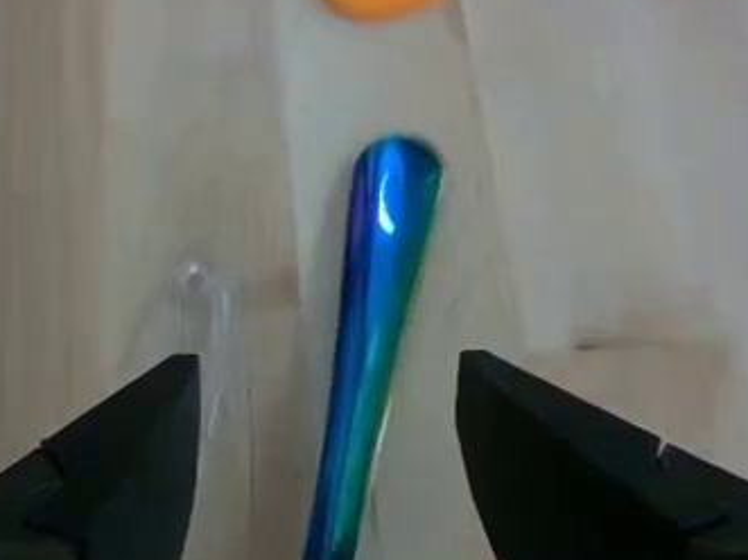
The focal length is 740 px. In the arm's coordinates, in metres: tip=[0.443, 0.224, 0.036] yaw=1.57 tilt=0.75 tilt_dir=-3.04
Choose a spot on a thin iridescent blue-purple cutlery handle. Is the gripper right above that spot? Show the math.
Thin iridescent blue-purple cutlery handle: pixel (376, 317)
Spot straight below the gripper: (347, 439)
Offset right in the picture ~ 0.007 m
Offset up in the picture ~ 0.024 m
Picture right, in the arm's axes = (cos(yaw), sin(yaw)) = (cos(1.57), sin(1.57)) = (0.001, 1.000)
Picture up, in the arm's axes = (-sin(yaw), cos(yaw)) = (-1.000, 0.001)
Move = offset right * picture right + offset up * picture up = 0.007 * (0.001, 1.000) + 0.024 * (-1.000, 0.001) = (-0.024, 0.007) m
New position = tip + move = (0.443, 0.224) + (-0.024, 0.007) = (0.419, 0.231) m
Length of the move = sqrt((-0.024)**2 + 0.007**2) = 0.025 m
Lined up (within 0.02 m)? 0.025 >= 0.02, so no
